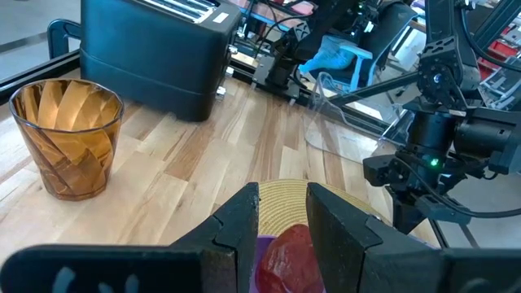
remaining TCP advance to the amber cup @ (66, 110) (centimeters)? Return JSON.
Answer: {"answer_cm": 19.2}
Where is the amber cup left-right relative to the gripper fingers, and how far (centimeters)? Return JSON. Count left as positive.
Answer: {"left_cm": 23.0}
